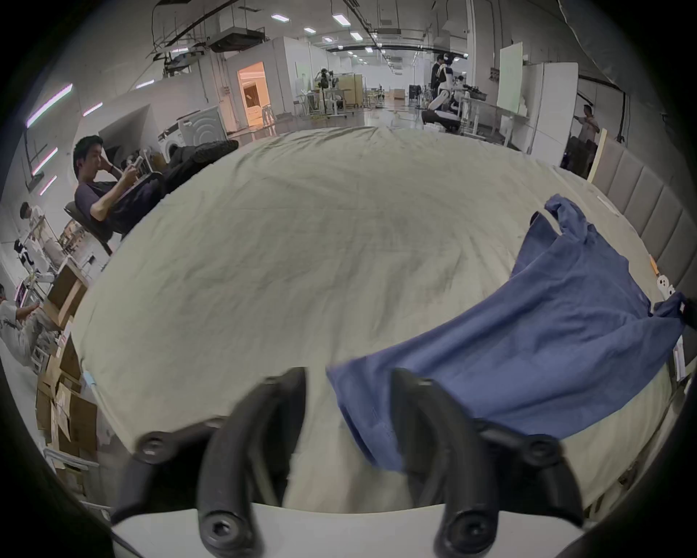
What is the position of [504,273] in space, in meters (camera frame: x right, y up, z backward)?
(0.183, 0.008, -0.199)

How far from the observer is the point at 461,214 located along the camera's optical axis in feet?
0.90

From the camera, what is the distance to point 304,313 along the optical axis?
0.19 meters

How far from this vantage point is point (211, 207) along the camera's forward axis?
1.189 feet

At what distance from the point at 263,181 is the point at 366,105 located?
6.96m

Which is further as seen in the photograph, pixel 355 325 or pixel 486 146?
pixel 486 146

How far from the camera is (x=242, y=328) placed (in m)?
0.18

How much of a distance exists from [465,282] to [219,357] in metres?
0.26

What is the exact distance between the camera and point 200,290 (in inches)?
8.56

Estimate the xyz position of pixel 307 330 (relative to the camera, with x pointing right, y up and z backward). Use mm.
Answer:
(-37, -45, -178)

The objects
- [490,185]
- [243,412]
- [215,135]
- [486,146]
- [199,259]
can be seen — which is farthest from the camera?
[215,135]

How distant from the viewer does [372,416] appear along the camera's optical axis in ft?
0.41

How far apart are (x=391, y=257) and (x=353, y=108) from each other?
277.09 inches

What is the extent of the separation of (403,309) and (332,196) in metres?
0.23

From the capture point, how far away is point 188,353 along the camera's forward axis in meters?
0.17

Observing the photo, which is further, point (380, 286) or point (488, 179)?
point (488, 179)

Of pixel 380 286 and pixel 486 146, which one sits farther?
pixel 486 146

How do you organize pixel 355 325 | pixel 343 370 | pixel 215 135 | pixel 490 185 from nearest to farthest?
pixel 343 370, pixel 355 325, pixel 490 185, pixel 215 135

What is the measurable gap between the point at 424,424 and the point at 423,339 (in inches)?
4.08

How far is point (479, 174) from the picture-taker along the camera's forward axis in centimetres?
38.5

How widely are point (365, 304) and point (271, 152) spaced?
66.8 centimetres

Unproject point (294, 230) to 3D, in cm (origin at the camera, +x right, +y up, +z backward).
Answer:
(-7.5, 6.7, -27.3)

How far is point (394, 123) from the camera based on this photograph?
10.724 ft
